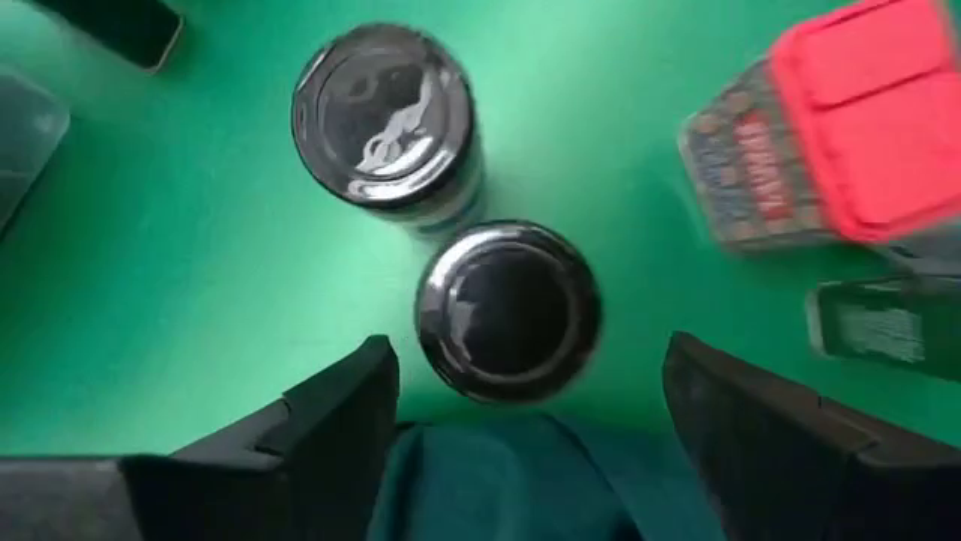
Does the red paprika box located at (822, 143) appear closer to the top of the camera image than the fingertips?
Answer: Yes.
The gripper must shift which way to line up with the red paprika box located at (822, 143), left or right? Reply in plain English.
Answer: That's right.
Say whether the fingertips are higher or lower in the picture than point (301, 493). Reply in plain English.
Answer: In the picture, the fingertips appear higher than point (301, 493).
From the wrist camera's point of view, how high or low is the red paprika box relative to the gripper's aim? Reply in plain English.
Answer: Nudge it 0.044 metres up.
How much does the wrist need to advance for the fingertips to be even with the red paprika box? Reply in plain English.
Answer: 0.042 metres forward.
